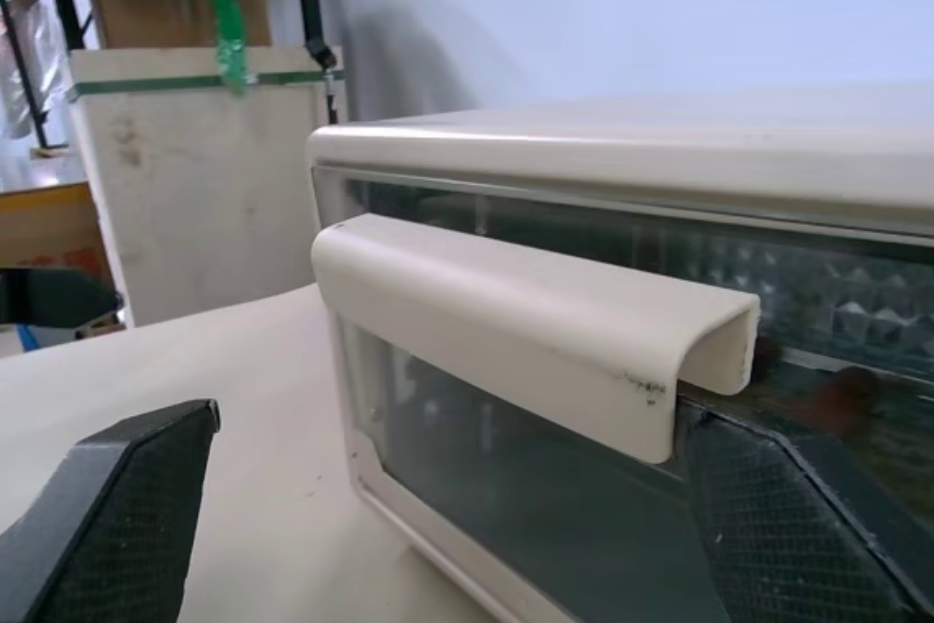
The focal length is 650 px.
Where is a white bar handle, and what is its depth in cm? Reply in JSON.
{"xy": [521, 323], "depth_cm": 12.1}
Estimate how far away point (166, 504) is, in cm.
8.1
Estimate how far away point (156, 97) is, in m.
0.912
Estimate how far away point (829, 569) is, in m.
0.065
